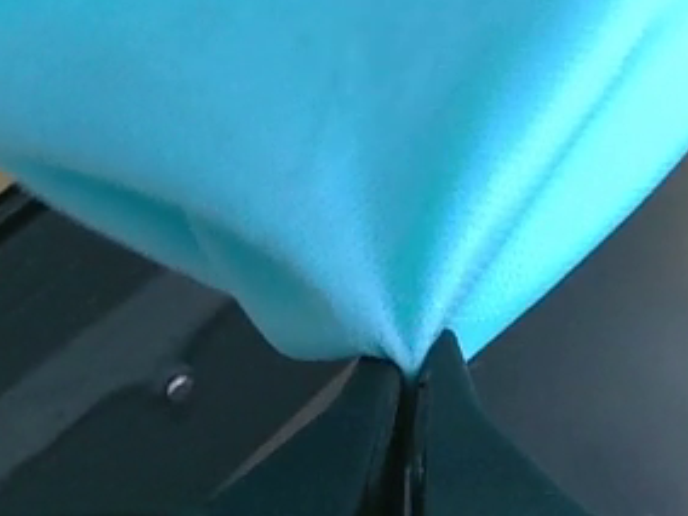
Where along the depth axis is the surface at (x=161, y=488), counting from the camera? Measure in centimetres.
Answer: 33 cm
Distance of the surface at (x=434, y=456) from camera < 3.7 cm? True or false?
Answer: false
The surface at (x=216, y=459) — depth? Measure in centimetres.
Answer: 34 cm
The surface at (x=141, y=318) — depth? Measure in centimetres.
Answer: 30 cm
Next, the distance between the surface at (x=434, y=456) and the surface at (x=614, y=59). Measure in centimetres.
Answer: 9 cm
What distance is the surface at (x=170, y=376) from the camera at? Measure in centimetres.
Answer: 32 cm
